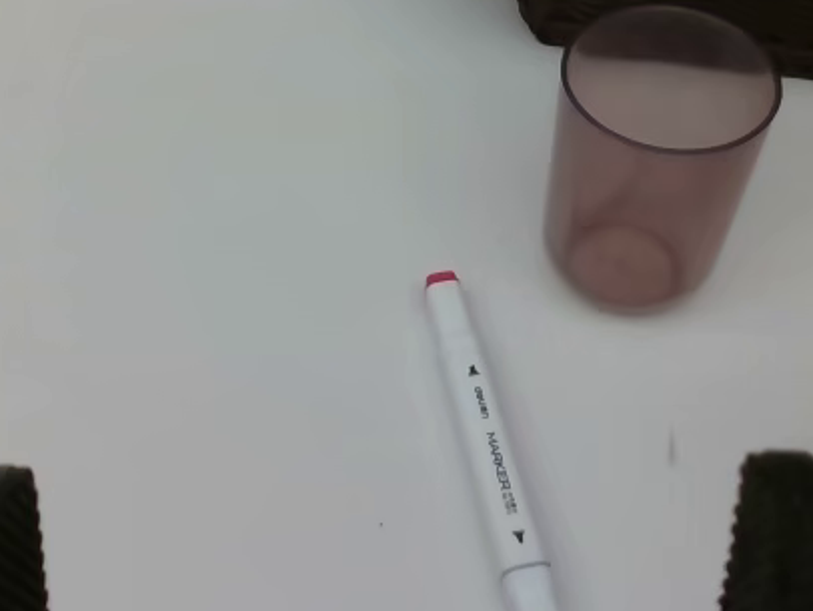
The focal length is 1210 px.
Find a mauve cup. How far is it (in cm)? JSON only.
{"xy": [669, 99], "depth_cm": 37.1}
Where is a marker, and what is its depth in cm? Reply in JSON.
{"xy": [473, 403], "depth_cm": 37.2}
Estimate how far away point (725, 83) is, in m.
0.36
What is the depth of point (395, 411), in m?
0.38
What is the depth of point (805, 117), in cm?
46.2
